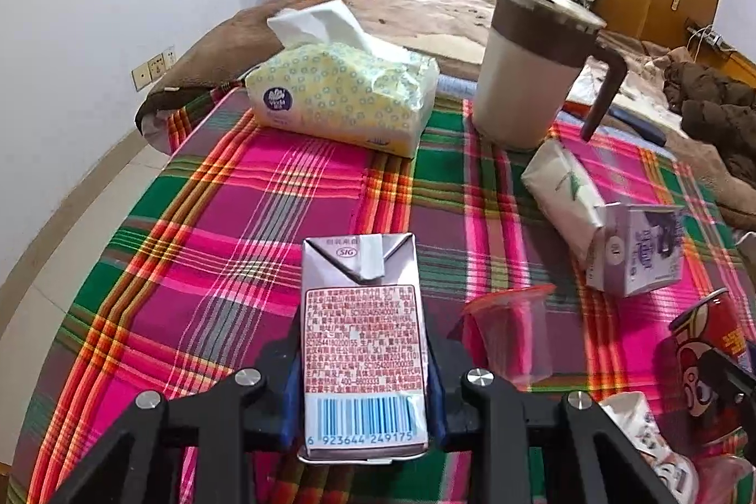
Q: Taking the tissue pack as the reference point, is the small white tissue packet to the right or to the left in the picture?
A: Right.
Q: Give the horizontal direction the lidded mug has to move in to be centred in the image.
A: Left.
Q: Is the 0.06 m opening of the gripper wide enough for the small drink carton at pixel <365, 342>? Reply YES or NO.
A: YES.
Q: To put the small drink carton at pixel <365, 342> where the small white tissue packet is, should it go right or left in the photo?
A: Right.
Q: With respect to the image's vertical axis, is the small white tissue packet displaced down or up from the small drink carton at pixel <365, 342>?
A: Up.
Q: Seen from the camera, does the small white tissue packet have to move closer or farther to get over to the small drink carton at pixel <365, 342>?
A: Closer.
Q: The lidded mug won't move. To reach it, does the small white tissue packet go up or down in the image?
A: Up.
